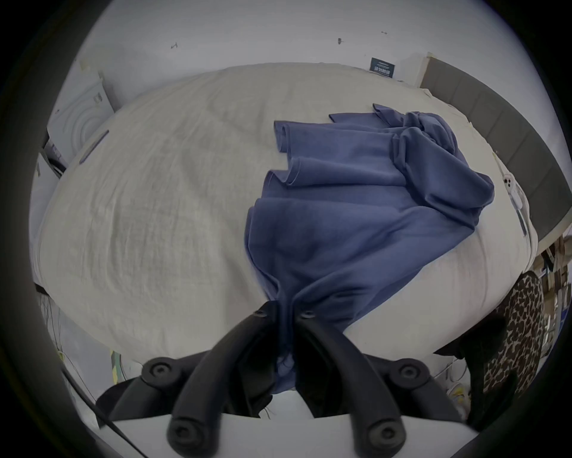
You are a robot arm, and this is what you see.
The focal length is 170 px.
From where the camera stands, is point (212, 122) or point (208, 288) closer?
=> point (208, 288)
I want to know how far point (208, 288) is from point (156, 122).
=> 394 millimetres
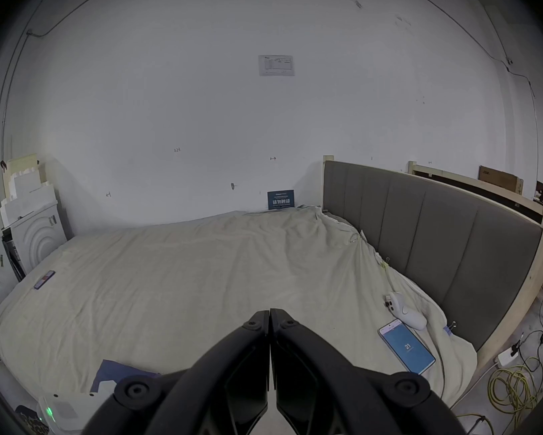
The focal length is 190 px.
From where the camera stands, is point (385, 261) or point (212, 96) closer?
=> point (385, 261)
I want to know how far point (173, 162) is from point (305, 200).
=> 929 millimetres
